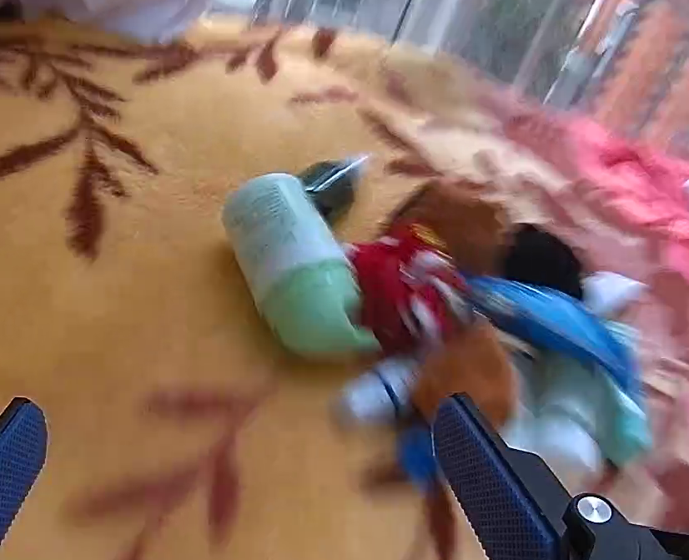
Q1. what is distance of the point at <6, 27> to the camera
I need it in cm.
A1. Around 28.5cm.

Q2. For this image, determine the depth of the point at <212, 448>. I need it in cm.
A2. 18.2cm from the camera.

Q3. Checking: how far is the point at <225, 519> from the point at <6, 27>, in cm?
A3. Estimated: 36.2cm.

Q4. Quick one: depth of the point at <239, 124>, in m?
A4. 0.311m, roughly.

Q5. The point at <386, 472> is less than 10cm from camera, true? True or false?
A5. False

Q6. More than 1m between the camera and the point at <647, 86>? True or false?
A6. False

